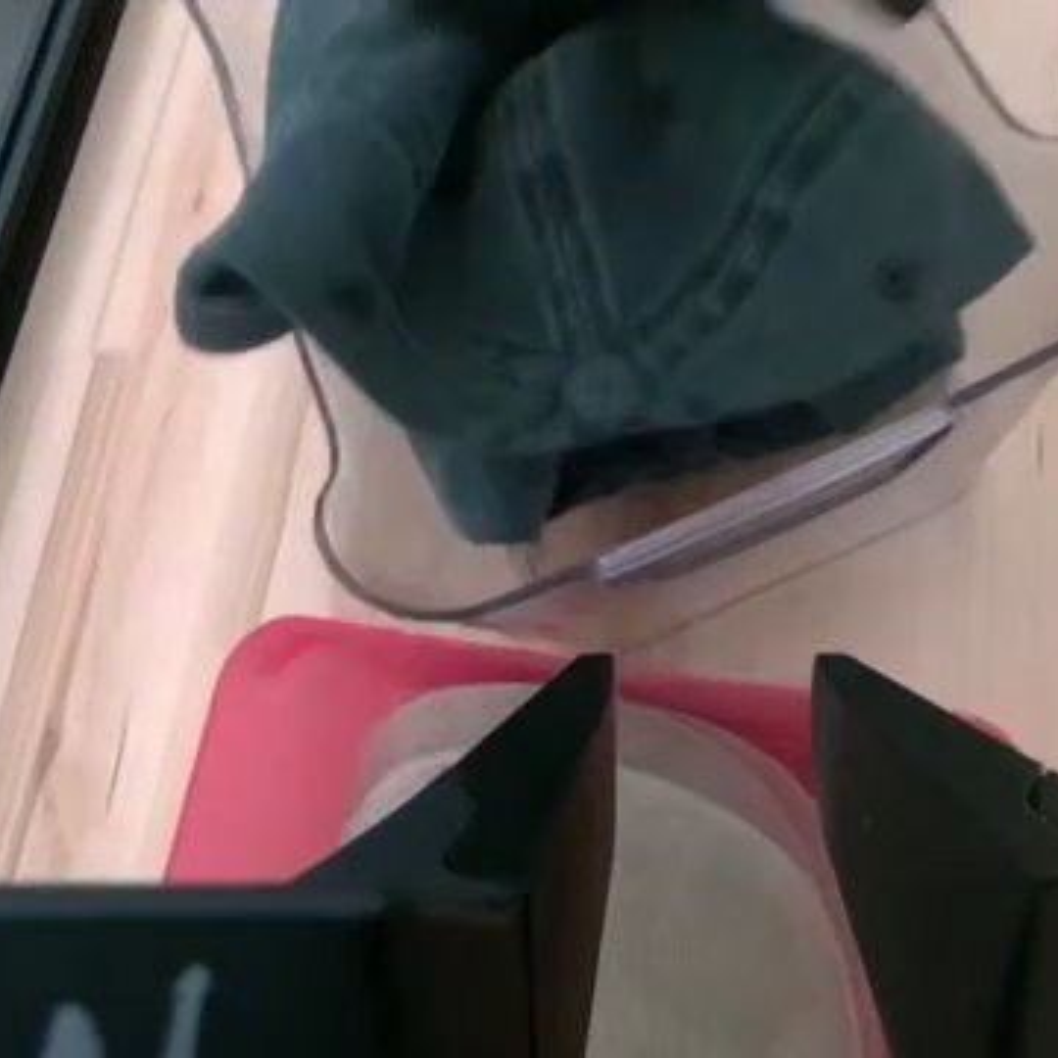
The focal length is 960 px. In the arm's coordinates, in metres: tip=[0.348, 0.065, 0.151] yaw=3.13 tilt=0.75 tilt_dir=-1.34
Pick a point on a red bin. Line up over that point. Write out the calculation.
Red bin: pixel (318, 736)
Spot straight below the gripper: (804, 819)
Offset right in the image ≈ -0.141 m
Offset up in the image ≈ 0.026 m
Image right, in the arm's axes = (cos(yaw), sin(yaw)) = (cos(3.13), sin(3.13)) = (-1.000, 0.012)
Image up, in the arm's axes = (-sin(yaw), cos(yaw)) = (-0.012, -1.000)
Move = offset right * image right + offset up * image up = -0.141 * (-1.000, 0.012) + 0.026 * (-0.012, -1.000) = (0.141, -0.028) m
Goal = tip + move = (0.348, 0.065) + (0.141, -0.028) = (0.489, 0.037) m
Distance to move = sqrt(0.141^2 + (-0.028)^2) = 0.144 m
Lined up before moving (within 0.02 m)? 0.144 >= 0.02, so no
